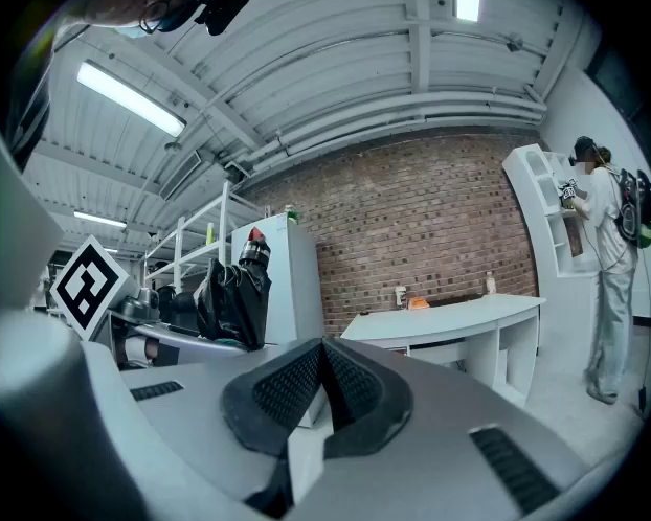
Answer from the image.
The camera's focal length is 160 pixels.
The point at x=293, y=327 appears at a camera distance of 0.874 meters.
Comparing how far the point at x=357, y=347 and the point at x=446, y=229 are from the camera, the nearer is the point at x=357, y=347.
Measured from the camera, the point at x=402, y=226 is 1.279 meters away.
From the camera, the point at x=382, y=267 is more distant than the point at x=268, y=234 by 0.317 meters.
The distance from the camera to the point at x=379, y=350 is 0.083 meters.
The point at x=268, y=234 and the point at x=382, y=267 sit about 0.942 meters from each other.
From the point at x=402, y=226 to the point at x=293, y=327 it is 1.168 meters.
